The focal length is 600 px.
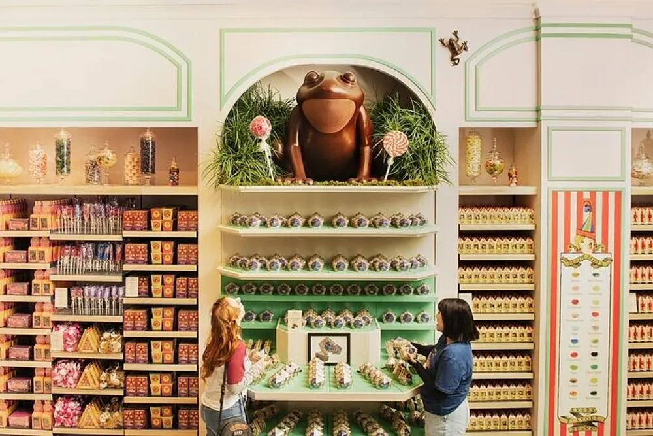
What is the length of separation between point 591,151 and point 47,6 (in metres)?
3.60

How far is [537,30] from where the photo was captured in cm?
390

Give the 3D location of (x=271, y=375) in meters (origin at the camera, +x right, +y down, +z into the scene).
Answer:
(-0.31, 0.90, 3.46)

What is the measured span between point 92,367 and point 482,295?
105 inches

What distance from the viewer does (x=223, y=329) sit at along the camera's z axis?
2988 mm

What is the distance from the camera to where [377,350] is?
3707mm

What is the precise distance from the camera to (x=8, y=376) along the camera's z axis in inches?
163

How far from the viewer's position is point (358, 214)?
379 centimetres

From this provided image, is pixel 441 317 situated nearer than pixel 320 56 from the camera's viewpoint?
Yes

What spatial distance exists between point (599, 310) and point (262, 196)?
90.6 inches

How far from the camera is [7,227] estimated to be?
13.4ft

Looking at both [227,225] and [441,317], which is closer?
[441,317]

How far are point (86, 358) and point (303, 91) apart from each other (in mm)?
2321

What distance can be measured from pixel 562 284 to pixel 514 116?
1124 millimetres

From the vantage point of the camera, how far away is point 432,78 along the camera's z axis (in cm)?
389

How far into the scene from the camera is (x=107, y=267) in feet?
13.3

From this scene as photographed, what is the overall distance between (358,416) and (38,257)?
2.35 meters

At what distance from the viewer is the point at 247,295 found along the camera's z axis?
12.9 ft

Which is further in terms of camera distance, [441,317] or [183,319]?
[183,319]

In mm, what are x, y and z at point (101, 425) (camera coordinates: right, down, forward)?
(-1501, 1381, 4027)

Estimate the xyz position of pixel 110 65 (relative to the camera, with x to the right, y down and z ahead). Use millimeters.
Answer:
(-1394, -984, 3887)
